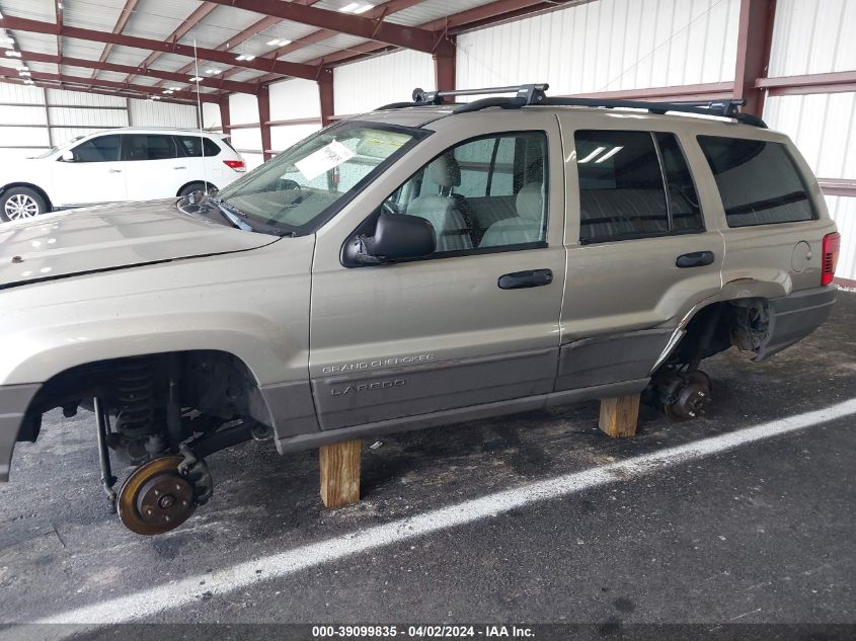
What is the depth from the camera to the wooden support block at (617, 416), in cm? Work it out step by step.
Edges: (619, 396), (619, 438)
Actual size parallel to the image plane ~ 24.6 cm
Size in the image = 438 - 396 = 42 px
Focal length ~ 640 px
Distance = focal length * actual size / size in the image = 640 * 24.6 / 42 = 374.9 cm
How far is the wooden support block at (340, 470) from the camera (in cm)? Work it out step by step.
Edges: (340, 442), (340, 507)
Actual size parallel to the image plane ~ 30.1 cm
Size in the image = 507 - 442 = 65 px
Distance = focal length * actual size / size in the image = 640 * 30.1 / 65 = 296.4 cm
